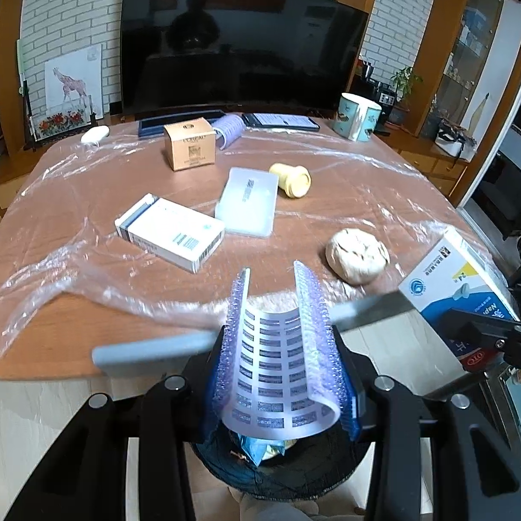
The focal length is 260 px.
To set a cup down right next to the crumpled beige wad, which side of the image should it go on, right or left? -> right
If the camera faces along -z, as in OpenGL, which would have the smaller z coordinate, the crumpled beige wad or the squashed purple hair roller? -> the crumpled beige wad
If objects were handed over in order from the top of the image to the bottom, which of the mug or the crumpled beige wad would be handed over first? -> the mug
